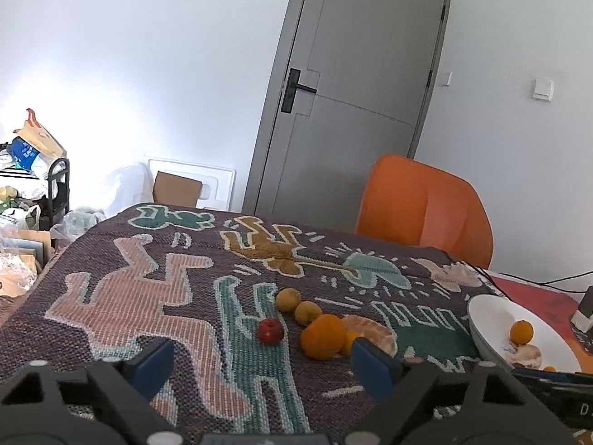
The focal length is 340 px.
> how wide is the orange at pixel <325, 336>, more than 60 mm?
no
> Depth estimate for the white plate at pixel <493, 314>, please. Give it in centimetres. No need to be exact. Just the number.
41
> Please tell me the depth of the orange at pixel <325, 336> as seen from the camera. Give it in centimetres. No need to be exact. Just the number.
29
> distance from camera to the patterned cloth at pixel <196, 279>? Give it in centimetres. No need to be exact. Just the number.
37
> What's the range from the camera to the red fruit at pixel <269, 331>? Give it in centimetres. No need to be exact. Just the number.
30
